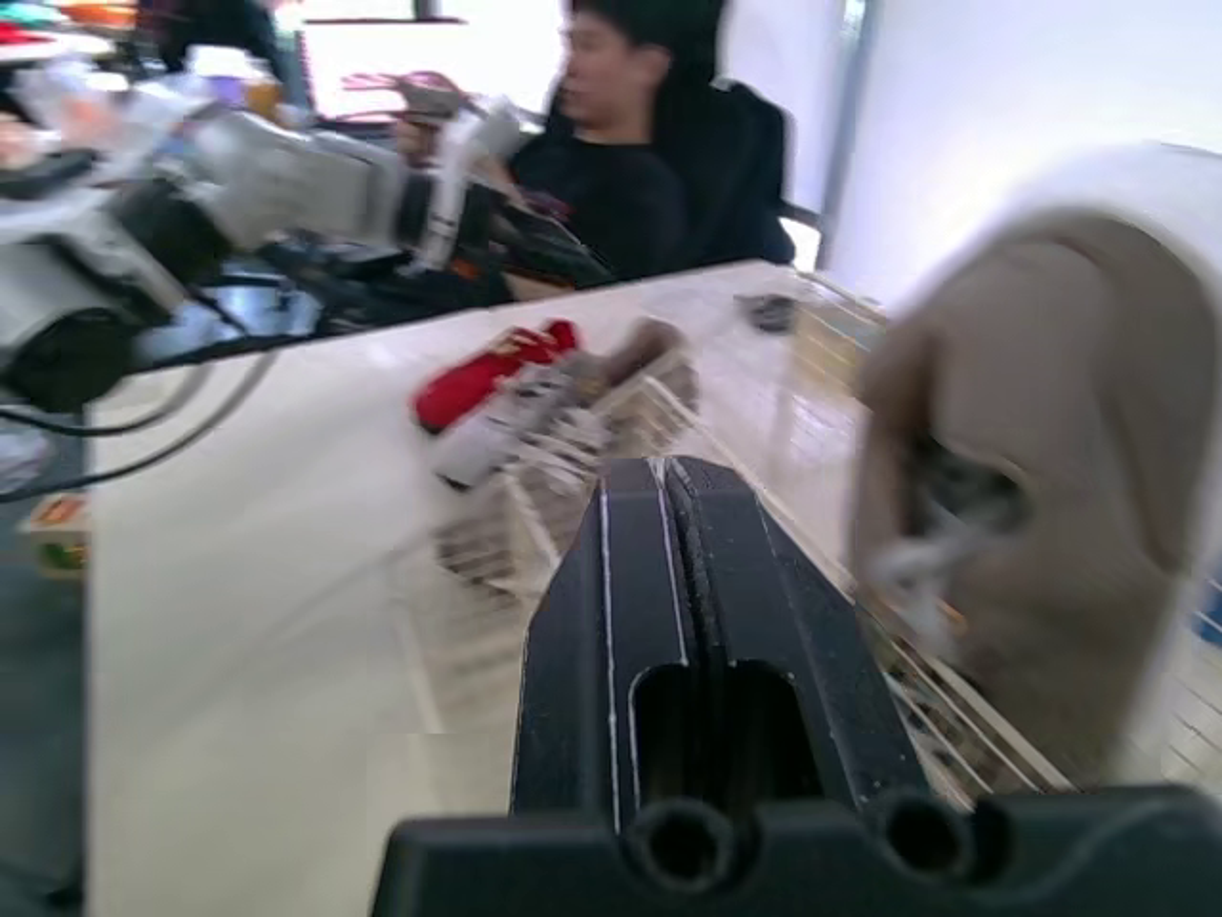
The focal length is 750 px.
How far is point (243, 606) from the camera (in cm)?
46.5
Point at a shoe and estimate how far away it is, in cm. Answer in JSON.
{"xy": [464, 386], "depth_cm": 62.7}
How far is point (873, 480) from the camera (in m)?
0.213
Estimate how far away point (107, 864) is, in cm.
33.8
